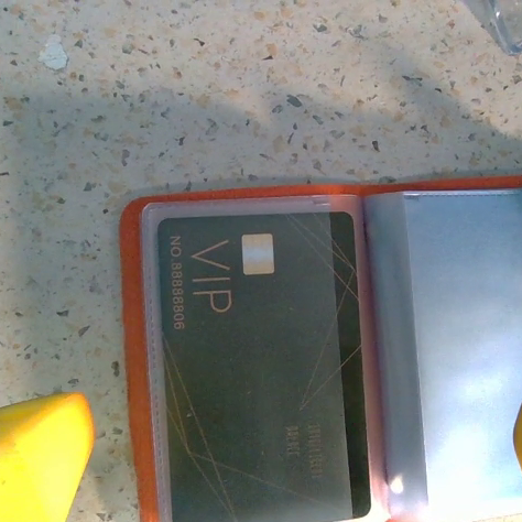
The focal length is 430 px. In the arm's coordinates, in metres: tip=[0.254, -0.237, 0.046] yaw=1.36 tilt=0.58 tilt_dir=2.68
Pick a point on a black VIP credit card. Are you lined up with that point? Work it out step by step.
Black VIP credit card: pixel (260, 308)
Spot straight below the gripper: (288, 396)
Error right in the picture ~ -0.007 m
Error up in the picture ~ 0.025 m
Picture right, in the arm's axes = (cos(yaw), sin(yaw)) = (cos(1.36), sin(1.36)) = (0.209, 0.978)
Picture up, in the arm's axes = (-sin(yaw), cos(yaw)) = (-0.978, 0.209)
Move = error right * picture right + error up * picture up = -0.007 * (0.209, 0.978) + 0.025 * (-0.978, 0.209) = (-0.026, -0.002) m
New position = tip + move = (0.254, -0.237) + (-0.026, -0.002) = (0.228, -0.239) m
Length of the move = sqrt((-0.026)**2 + (-0.002)**2) = 0.026 m
Lined up (within 0.02 m)? 0.026 >= 0.02, so no
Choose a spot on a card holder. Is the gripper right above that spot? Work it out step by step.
Card holder: pixel (480, 281)
Spot straight below the gripper: (288, 396)
Error right in the picture ~ 0.057 m
Error up in the picture ~ 0.033 m
Picture right, in the arm's axes = (cos(yaw), sin(yaw)) = (cos(1.36), sin(1.36)) = (0.209, 0.978)
Picture up, in the arm's axes = (-sin(yaw), cos(yaw)) = (-0.978, 0.209)
Move = error right * picture right + error up * picture up = 0.057 * (0.209, 0.978) + 0.033 * (-0.978, 0.209) = (-0.020, 0.063) m
New position = tip + move = (0.254, -0.237) + (-0.020, 0.063) = (0.234, -0.174) m
Length of the move = sqrt((-0.020)**2 + 0.063**2) = 0.066 m
Lined up (within 0.02 m)? 0.066 >= 0.02, so no
